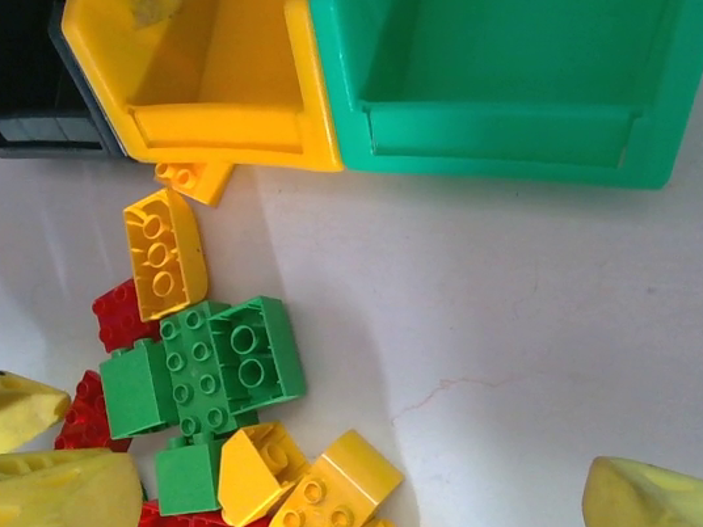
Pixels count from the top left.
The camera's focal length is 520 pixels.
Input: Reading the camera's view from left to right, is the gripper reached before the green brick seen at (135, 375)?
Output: no
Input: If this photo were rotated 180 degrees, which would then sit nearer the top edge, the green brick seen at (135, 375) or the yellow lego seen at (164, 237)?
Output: the green brick
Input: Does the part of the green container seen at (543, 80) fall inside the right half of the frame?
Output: yes
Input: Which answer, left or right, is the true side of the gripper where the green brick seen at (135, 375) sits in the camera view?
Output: left
